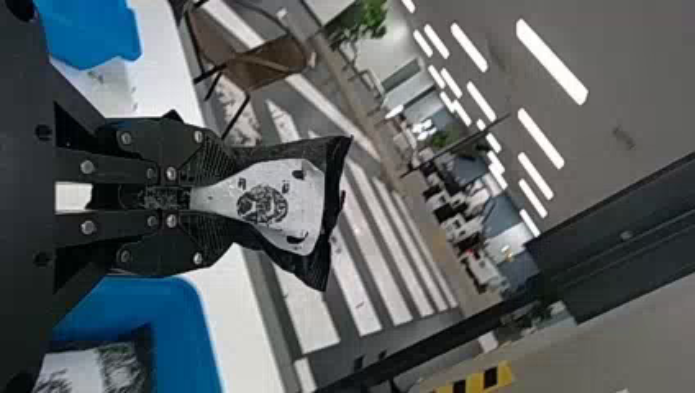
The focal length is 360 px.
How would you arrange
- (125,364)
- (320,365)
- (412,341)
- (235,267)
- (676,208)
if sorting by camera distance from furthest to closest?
1. (412,341)
2. (320,365)
3. (676,208)
4. (235,267)
5. (125,364)

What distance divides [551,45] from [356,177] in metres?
2.689

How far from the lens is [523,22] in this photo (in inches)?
164.44

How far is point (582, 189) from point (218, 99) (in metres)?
5.755

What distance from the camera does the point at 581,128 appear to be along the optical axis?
14.604ft

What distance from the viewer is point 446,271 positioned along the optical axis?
6729mm

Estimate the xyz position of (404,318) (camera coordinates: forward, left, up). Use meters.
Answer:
(3.318, -0.475, -1.156)

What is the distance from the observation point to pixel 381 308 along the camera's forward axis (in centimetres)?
297.6

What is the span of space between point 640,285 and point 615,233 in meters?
0.200

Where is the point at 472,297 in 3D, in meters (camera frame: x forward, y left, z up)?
(6.473, -2.184, -1.870)

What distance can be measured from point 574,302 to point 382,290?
2.096 m

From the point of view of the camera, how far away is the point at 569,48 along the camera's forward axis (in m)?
3.586

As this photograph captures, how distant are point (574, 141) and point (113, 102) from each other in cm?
559.0

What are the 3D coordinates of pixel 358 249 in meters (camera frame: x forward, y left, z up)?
(3.246, -0.046, -0.500)

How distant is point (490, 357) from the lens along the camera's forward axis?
7.223ft

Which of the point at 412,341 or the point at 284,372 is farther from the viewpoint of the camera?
the point at 412,341

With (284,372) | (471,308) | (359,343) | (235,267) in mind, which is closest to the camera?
(235,267)

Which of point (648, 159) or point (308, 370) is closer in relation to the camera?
point (308, 370)

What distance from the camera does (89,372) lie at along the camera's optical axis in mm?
257

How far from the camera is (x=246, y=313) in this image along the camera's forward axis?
0.482 meters

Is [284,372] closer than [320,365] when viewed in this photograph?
Yes

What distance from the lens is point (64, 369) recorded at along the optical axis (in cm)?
24.8

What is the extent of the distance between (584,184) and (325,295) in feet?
16.523
